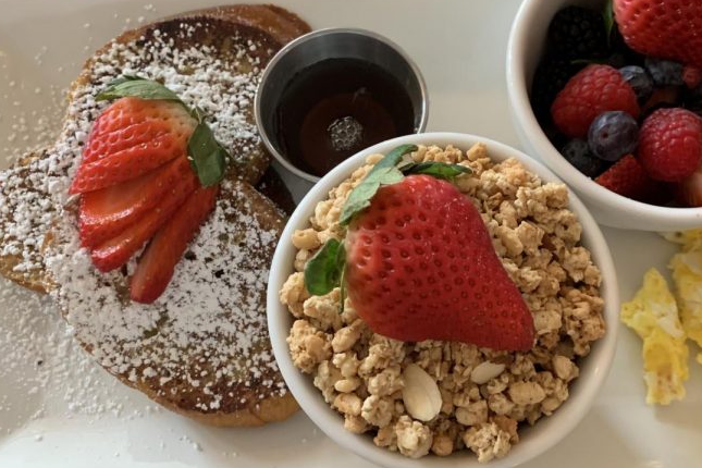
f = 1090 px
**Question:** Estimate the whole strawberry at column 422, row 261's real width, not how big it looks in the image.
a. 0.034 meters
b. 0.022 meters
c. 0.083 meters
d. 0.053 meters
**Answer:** d.

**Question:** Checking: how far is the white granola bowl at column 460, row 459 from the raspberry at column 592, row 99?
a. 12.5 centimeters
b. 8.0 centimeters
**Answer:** a.

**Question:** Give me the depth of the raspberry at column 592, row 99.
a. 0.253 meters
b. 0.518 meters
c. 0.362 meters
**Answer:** c.

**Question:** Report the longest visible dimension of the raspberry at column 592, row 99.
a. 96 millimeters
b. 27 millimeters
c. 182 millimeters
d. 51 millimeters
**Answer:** b.

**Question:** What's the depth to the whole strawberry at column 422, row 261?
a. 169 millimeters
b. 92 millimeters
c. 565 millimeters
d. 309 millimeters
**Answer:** d.

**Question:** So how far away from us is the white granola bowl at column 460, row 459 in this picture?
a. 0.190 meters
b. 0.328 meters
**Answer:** b.

